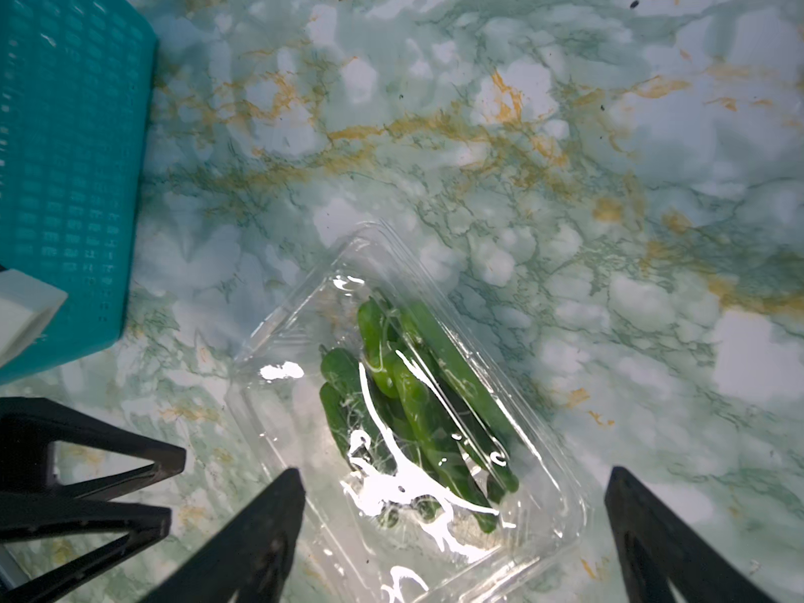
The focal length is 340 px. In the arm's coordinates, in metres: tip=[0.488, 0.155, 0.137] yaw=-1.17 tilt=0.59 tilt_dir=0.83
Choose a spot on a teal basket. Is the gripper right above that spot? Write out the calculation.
Teal basket: at (46, 64)
Where the gripper would land: (495, 397)
Offset right in the image: about -0.304 m
Offset up in the image: about 0.206 m
Image right, in the arm's axes = (cos(yaw), sin(yaw)) = (cos(-1.17), sin(-1.17)) = (0.390, -0.921)
Image up, in the arm's axes = (-sin(yaw), cos(yaw)) = (0.921, 0.390)
Move = offset right * image right + offset up * image up = -0.304 * (0.390, -0.921) + 0.206 * (0.921, 0.390) = (0.071, 0.360) m
Target = tip + move = (0.488, 0.155) + (0.071, 0.360) = (0.559, 0.515) m
Distance to move = sqrt(0.071^2 + 0.360^2) = 0.367 m
Lined up (within 0.02 m)? 0.367 >= 0.02, so no
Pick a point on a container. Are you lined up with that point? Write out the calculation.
Container: at (398, 538)
Where the gripper would land: (495, 397)
Offset right in the image: about -0.065 m
Offset up in the image: about -0.092 m
Image right, in the arm's axes = (cos(yaw), sin(yaw)) = (cos(-1.17), sin(-1.17)) = (0.390, -0.921)
Image up, in the arm's axes = (-sin(yaw), cos(yaw)) = (0.921, 0.390)
Move = offset right * image right + offset up * image up = -0.065 * (0.390, -0.921) + (-0.092) * (0.921, 0.390) = (-0.110, 0.024) m
Target = tip + move = (0.488, 0.155) + (-0.110, 0.024) = (0.378, 0.179) m
Distance to move = sqrt((-0.110)^2 + 0.024^2) = 0.113 m
Lined up (within 0.02 m)? 0.113 >= 0.02, so no
